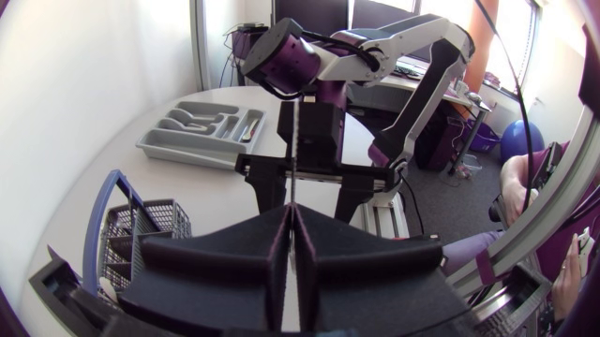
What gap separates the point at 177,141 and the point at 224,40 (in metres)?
1.25

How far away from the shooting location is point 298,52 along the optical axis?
0.18 meters

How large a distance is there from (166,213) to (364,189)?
0.34m

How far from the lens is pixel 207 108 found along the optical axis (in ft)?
2.36

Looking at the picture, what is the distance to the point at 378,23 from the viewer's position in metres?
1.36

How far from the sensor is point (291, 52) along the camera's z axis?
0.564 feet

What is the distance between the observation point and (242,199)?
1.534 feet

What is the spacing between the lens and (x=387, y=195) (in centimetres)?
41.7

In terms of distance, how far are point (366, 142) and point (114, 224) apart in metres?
0.70

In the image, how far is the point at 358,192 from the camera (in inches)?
7.25

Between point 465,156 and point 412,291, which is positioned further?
point 465,156

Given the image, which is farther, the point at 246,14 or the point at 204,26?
the point at 246,14

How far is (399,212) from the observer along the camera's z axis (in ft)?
1.33

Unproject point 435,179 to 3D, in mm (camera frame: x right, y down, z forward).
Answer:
(1246, 229, 1523)

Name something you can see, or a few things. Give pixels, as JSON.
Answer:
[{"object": "grey organizer", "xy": [202, 131]}, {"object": "knife", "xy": [293, 149]}]

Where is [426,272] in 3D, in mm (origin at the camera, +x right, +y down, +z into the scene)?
(32, 28, 37)

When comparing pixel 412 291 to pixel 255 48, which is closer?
pixel 412 291

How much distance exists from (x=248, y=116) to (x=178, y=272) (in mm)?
698
